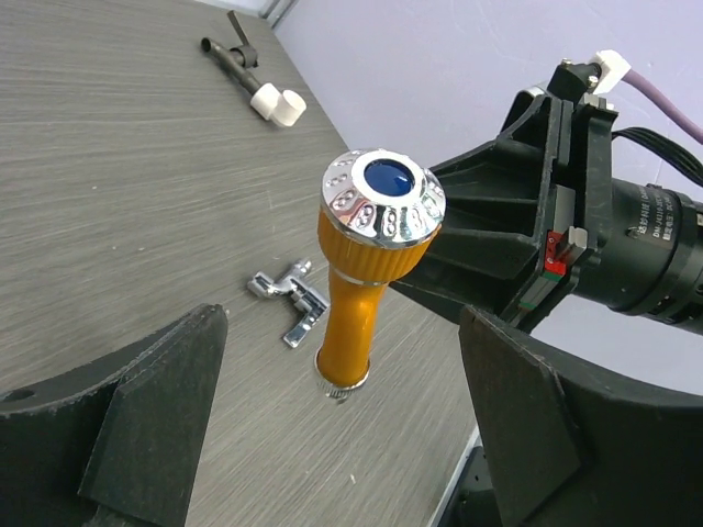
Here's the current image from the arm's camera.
[request] What's the straight-line gap from fingertip to the tap at 357,302? Use a full sentence.
[reply] From the end effector fingertips to the tap at 357,302 it is 0.3 in.
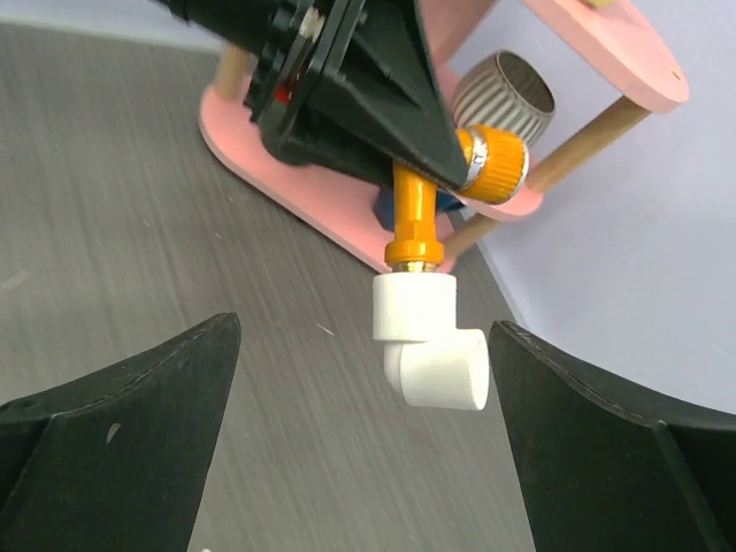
[request] What's the straight-line gap from fingertip to the white elbow pipe fitting at 431,345? Use a full sentence.
[reply] From the end effector fingertips to the white elbow pipe fitting at 431,345 it is 1.8 in.
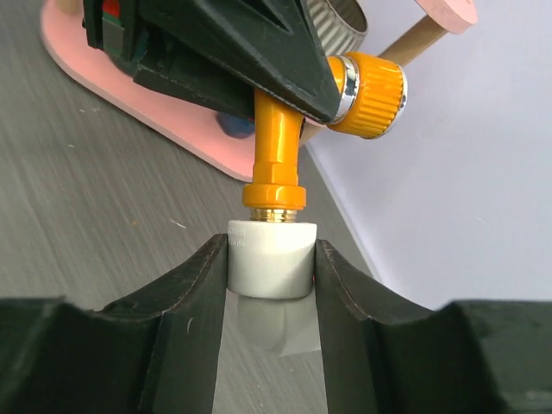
[request] What's the straight-line gap from fingertip to the white fitting at 271,264? Use a full sentence.
[reply] From the end effector fingertips to the white fitting at 271,264 it is 0.8 in.
